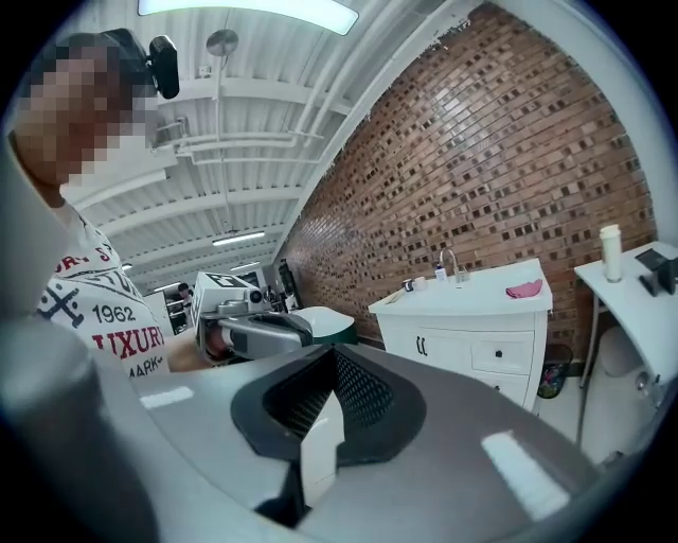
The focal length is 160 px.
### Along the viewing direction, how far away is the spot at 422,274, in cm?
It's about 142.5cm away.

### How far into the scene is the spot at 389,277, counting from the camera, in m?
Roughly 1.762m.

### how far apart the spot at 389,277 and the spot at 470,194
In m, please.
They're about 1.142m apart.

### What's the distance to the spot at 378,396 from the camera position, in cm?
Around 5.7cm.

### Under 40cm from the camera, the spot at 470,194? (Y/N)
N

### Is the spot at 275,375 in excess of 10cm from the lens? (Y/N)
N

